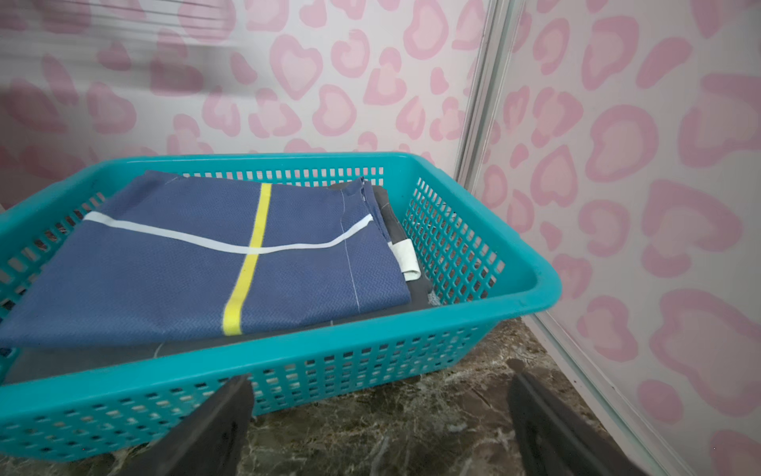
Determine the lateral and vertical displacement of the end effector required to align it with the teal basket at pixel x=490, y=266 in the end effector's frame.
3.5 inches to the right, 1.0 inches down.

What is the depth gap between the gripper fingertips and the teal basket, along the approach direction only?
4.7 inches.

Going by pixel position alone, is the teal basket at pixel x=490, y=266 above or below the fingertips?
Above.

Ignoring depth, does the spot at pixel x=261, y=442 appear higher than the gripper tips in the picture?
No.

